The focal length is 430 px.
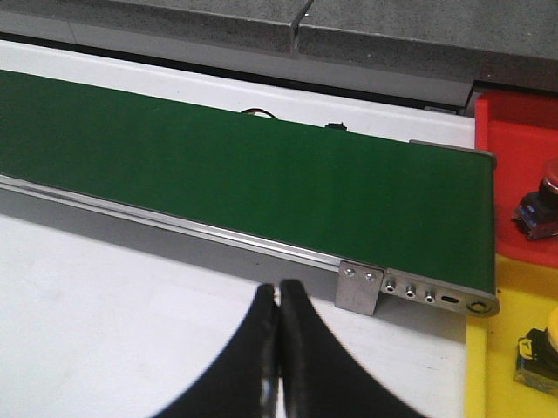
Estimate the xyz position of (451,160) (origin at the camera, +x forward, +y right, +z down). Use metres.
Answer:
(0.393, 0.159, -0.035)

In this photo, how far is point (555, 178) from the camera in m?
0.367

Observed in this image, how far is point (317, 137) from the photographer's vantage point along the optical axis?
1.380 feet

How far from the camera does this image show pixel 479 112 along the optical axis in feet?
1.655

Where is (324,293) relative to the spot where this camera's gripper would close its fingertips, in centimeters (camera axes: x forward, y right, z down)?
(27.0, 4.1, 5.4)

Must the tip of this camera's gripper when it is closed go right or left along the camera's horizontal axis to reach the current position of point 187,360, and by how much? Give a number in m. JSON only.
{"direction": "left", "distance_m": 0.075}

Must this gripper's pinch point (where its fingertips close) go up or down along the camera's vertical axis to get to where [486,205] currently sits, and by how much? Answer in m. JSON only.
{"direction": "up", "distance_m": 0.027}

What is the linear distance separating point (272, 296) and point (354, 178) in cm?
29.0

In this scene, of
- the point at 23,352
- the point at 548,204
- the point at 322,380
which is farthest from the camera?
the point at 548,204

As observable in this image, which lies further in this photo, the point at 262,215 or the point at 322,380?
the point at 262,215

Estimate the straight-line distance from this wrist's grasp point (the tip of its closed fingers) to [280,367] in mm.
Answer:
21

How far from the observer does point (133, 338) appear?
0.365 meters

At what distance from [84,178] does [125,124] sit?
0.080 meters

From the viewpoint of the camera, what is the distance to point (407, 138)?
1.717ft

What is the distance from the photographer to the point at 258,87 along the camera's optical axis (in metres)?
0.603

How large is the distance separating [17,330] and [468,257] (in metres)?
0.376

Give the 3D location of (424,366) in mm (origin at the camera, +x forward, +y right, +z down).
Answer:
(341, 117, 132)

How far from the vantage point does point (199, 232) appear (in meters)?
0.361

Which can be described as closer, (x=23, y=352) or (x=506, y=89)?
(x=23, y=352)

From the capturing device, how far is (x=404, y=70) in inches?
20.64

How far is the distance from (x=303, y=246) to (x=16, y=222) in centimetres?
31.8

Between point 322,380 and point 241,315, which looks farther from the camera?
point 241,315

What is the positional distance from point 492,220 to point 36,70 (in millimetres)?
643

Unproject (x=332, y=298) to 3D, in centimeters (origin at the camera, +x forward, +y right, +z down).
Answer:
(38.4, 5.0, 8.9)

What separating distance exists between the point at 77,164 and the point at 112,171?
0.038m

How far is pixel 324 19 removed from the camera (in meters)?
0.531

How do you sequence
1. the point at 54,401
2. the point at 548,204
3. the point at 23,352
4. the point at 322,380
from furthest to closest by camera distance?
the point at 548,204 → the point at 23,352 → the point at 54,401 → the point at 322,380
